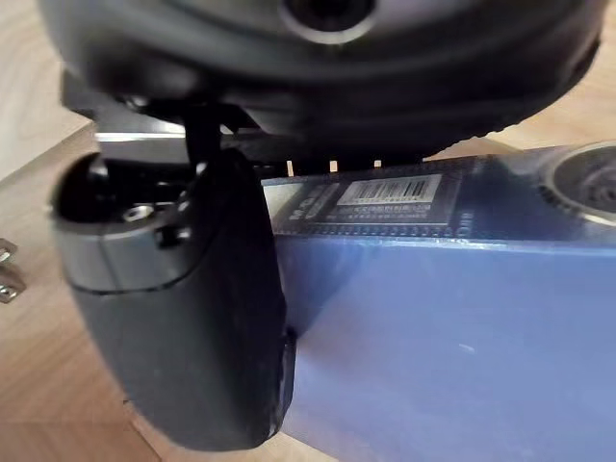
Does the folder seen at (444,337) sit beyond the 200 millimeters mark from the camera? No.
Camera-to-surface at (250,421) range? Roughly is fine. Estimated at 74 millimeters.
Which of the two, the surface at (424,191) or the surface at (151,320), is further from the camera? The surface at (424,191) is the more distant one.
Report the point-to-point distance between the surface at (329,127) and the folder seen at (444,337). Roughly is fine. Around 61 millimeters, point to point.
please estimate depth for the surface at (329,127)
Roughly is fine. That's 64 millimeters.
So how far away from us is the surface at (383,265) in this picture? Roughly is fine. Estimated at 72 millimeters.
i need the depth for the surface at (324,322)
Roughly is fine. 92 millimeters from the camera.
